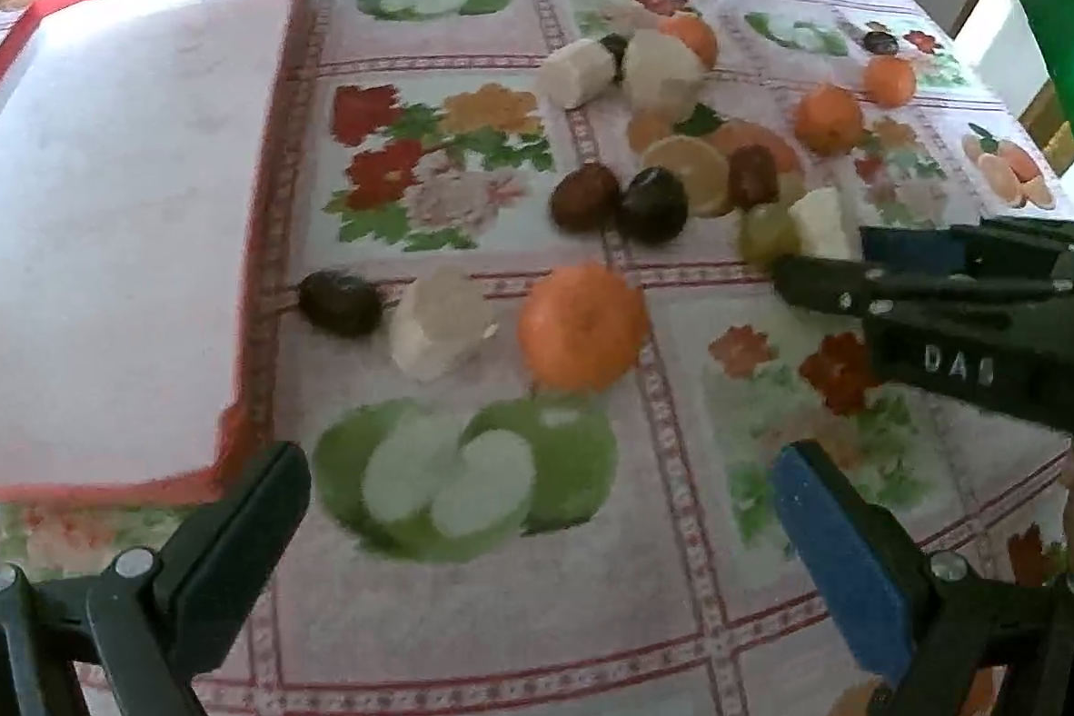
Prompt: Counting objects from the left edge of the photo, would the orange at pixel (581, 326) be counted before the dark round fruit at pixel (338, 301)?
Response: no

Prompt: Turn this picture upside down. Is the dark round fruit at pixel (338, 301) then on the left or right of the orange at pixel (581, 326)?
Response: right

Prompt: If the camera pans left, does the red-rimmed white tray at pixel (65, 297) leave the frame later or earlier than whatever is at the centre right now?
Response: later

